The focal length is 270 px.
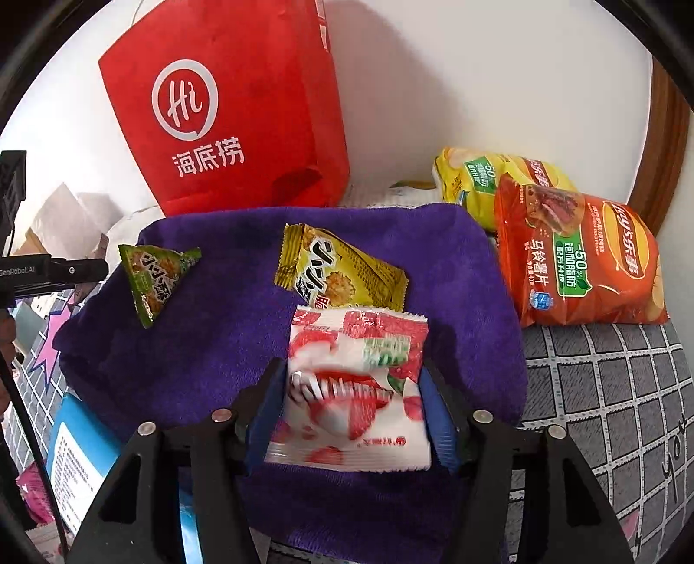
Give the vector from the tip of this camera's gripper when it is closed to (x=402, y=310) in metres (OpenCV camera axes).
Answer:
(0.031, -0.026, 0.038)

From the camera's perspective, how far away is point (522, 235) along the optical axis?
0.470ft

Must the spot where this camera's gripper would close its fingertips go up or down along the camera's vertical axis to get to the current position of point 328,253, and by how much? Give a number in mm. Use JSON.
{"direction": "up", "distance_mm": 58}

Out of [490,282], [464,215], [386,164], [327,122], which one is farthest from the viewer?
[386,164]

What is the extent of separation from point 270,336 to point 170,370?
84 millimetres

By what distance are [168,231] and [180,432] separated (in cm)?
25.7

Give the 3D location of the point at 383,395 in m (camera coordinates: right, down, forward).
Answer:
(0.012, 0.039, 0.100)

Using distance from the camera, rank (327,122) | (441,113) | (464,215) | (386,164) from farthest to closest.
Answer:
(386,164)
(441,113)
(327,122)
(464,215)

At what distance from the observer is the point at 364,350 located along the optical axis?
108 mm

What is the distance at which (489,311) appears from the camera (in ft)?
0.395

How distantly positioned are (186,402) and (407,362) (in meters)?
0.141

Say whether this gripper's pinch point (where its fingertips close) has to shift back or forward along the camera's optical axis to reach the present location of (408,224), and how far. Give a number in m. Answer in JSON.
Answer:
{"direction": "forward", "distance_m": 0.056}

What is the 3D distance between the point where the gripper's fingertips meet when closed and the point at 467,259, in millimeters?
91

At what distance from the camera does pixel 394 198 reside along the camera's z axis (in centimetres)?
27.3

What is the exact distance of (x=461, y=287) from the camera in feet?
0.464

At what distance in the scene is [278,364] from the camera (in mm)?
104

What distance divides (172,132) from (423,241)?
25.1 cm

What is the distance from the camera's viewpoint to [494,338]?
0.109m

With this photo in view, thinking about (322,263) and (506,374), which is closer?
(506,374)

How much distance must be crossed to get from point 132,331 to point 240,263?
0.124m

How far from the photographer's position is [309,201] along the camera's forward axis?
0.232 meters

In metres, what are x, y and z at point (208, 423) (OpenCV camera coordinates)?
(-0.045, 0.040, 0.067)

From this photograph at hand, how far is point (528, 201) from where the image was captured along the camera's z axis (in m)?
0.145

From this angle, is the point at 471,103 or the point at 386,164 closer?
the point at 471,103

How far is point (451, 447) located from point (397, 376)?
4.1 centimetres

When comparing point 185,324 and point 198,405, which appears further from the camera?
point 185,324

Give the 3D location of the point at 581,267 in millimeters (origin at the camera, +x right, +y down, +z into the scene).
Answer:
(149, -18, 126)
